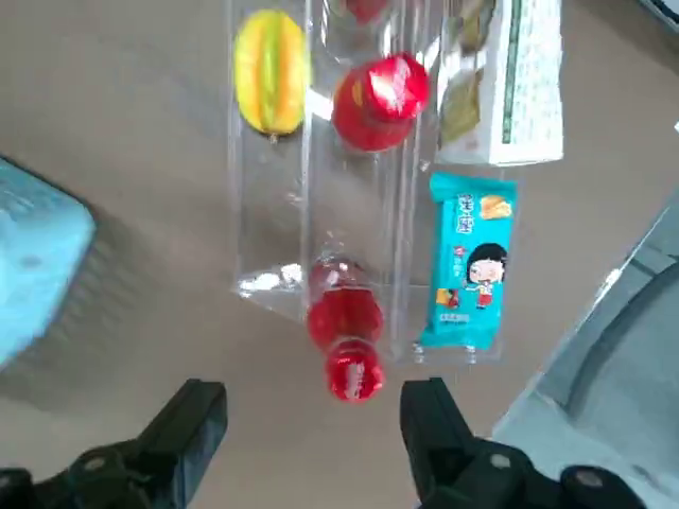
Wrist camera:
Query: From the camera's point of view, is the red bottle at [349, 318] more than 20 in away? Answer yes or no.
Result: No
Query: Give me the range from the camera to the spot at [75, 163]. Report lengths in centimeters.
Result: 41.8 cm
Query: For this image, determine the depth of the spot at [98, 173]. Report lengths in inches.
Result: 16.6 in
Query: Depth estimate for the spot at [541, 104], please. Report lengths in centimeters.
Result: 19.0 cm
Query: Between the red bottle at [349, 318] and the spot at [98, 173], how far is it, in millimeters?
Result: 340 mm
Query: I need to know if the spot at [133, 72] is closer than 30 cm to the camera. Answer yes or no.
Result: No
